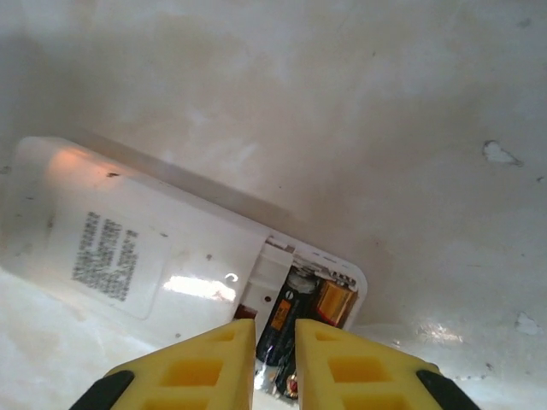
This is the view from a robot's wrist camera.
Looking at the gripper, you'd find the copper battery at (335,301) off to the right in this shot.
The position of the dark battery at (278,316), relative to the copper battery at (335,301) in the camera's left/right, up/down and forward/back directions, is 0.018 m to the left, 0.006 m down and 0.003 m forward.
